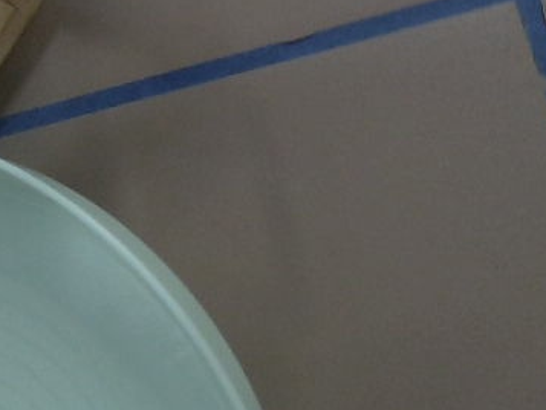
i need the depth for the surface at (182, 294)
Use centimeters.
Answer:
16.7cm
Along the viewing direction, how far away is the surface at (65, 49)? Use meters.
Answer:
0.341m
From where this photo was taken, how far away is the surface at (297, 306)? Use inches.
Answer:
11.8in
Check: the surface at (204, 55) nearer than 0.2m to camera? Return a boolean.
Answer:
false
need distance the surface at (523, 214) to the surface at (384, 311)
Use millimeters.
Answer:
68mm
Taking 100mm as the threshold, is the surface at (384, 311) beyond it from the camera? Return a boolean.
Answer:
true
